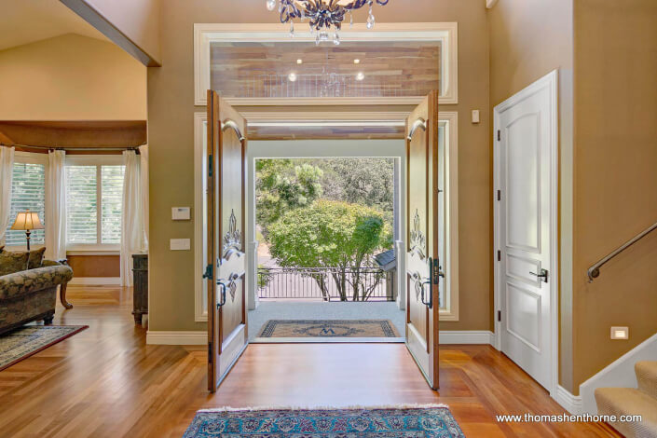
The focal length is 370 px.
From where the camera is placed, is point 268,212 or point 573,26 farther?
point 268,212

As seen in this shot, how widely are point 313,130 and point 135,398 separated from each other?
407cm

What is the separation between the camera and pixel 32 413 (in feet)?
8.05

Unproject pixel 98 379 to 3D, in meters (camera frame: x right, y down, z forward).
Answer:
(-1.84, 1.29, 2.97)

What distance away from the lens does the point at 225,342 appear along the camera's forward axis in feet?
10.3

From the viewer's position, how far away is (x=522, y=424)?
2330 millimetres

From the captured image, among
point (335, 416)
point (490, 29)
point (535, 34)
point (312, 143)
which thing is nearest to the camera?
point (335, 416)

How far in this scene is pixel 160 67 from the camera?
374 cm

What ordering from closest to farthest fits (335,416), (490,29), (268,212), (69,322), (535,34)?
1. (335,416)
2. (535,34)
3. (490,29)
4. (69,322)
5. (268,212)

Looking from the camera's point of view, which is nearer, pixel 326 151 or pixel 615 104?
pixel 615 104

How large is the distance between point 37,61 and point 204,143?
4.58m

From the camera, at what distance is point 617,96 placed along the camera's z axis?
244 centimetres

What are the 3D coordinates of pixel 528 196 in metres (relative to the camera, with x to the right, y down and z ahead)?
(1.64, -0.19, 3.04)

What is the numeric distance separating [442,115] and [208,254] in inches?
102

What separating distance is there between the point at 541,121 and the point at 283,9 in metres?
2.07

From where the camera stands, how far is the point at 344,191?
35.1 feet

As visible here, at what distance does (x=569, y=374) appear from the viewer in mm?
2479

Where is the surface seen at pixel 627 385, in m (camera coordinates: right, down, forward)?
(1.95, 1.08, 2.42)

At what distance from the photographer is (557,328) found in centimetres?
261

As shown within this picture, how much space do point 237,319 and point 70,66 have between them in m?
5.43

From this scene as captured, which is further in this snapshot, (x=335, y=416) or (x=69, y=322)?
(x=69, y=322)

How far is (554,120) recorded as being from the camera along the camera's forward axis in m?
2.63

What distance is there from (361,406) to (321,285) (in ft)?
19.8
